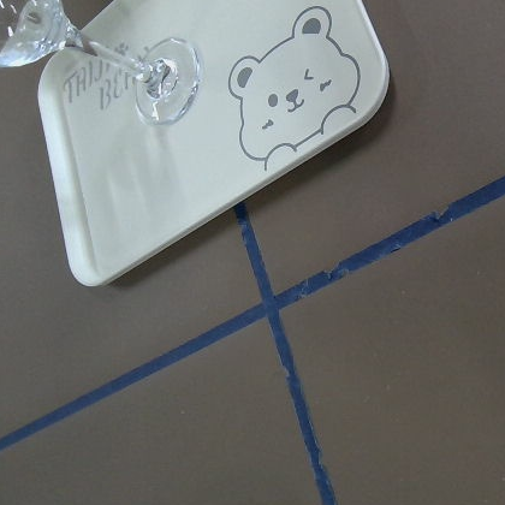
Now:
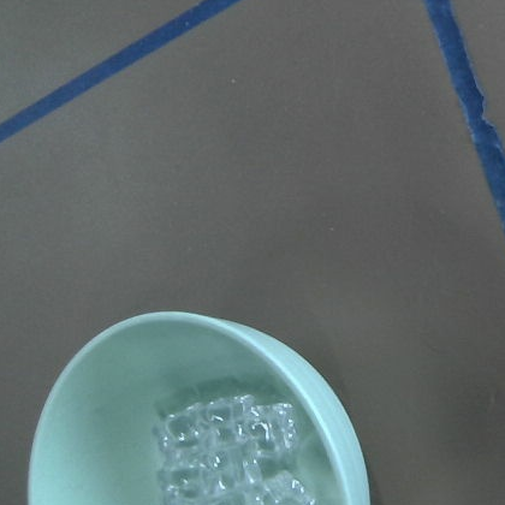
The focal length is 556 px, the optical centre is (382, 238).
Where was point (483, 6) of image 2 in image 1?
[317, 389]
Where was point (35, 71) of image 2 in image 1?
[67, 381]
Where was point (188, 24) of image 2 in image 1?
[156, 367]
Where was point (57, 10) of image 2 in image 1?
[79, 341]
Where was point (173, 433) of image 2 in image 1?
out of view
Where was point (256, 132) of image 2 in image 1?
[195, 449]
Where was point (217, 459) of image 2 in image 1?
out of view
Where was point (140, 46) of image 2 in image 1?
[128, 376]
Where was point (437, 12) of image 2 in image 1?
[293, 388]
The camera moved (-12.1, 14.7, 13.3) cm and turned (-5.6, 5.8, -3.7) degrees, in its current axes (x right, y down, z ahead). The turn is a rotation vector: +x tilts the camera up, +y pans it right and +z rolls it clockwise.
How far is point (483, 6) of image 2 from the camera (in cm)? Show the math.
Match in image 1: (317, 389)
Lens distortion: small
Without the rotation = (317, 389) rotated by (5.6, -5.8, 3.7) degrees = (253, 328)
Shift in y = 328 - 6 = 322 px
Pixels from centre = 328 - 238 = 90 px
Depth = (focal length · move down - pixels from centre · move ahead) / shift = (556 · 14.7 - 90 · 13.3) / 322 = (8173.2 - 1197) / 322 = 6976.2 / 322 = 21.7 cm
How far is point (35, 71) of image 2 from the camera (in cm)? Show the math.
Match in image 1: (67, 381)
Lens distortion: small
Without the rotation = (67, 381) rotated by (5.6, -5.8, 3.7) degrees = (-13, 309)
Shift in y = 309 - 71 = 238 px
Pixels from centre = 309 - 238 = 71 px
Depth = (focal length · move down - pixels from centre · move ahead) / shift = (556 · 14.7 - 71 · 13.3) / 238 = (8173.2 - 944.3) / 238 = 7228.9 / 238 = 30.4 cm
